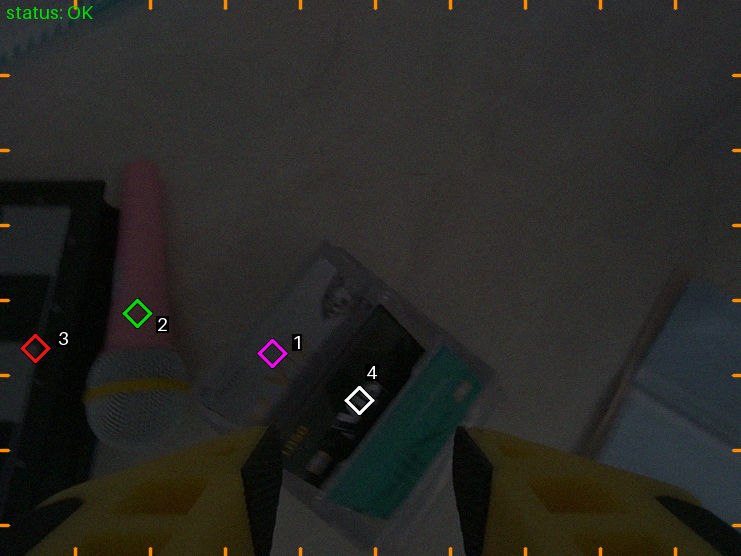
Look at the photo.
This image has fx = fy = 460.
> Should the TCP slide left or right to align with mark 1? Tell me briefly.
Relative to the gripper, mark 1 is on the left.
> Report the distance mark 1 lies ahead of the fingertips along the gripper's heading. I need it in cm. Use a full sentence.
Counting only the direction the gripper points, mark 1 is ahead of the jaw tips by 10.8 cm.
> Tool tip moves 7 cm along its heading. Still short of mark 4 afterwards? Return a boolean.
true
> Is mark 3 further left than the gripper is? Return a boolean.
true
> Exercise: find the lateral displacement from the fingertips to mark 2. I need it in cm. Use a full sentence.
Taken left-right from the claw, mark 2 is located 12.6 cm to the left.
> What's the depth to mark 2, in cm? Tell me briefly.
Measured from the camera, mark 2 is 25.1 cm away.
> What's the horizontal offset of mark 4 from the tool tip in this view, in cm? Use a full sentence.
Lining my fingers up with mark 4 takes a sideways move of 0.3 cm to the left.
